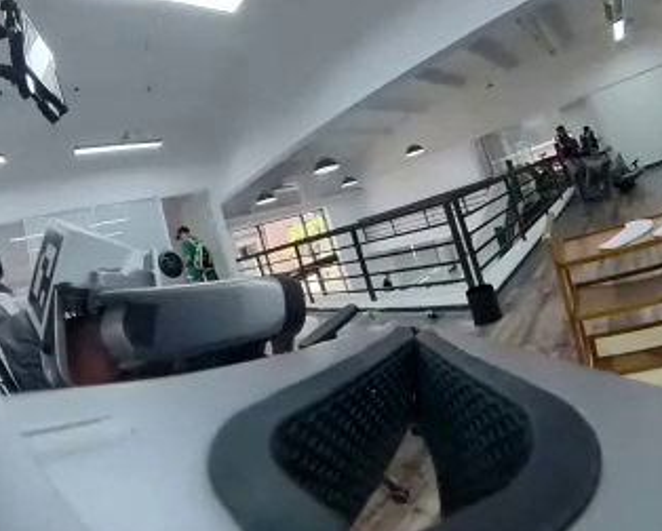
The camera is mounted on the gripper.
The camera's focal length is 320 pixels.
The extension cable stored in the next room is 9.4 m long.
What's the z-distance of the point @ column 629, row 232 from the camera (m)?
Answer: about 0.84 meters
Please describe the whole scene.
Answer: The tilted view shows an upper floor of a bright indoor space, with a black metal railing around an open area. Robotic equipment is at the left, a wooden rack is at the right, and the dark mesh-textured jaws of a gripper are close to the camera. A person in green stands in the background, and more figures can be seen far off at the upper right.
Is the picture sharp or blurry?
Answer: It is rather soft and blurry, with little fine detail.
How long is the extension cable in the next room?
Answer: The extension cable is 9.4 m long.
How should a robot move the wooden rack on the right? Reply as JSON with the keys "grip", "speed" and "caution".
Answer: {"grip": "hold the frame firmly on both sides", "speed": "slow", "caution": "take off any loose items first and keep it level"}
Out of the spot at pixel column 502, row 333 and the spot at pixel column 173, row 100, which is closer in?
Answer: the spot at pixel column 502, row 333
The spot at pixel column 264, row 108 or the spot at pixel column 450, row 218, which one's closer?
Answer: the spot at pixel column 450, row 218
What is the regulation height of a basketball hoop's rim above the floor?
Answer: The rim is 10 feet, or about 3.05 metres, above the floor.
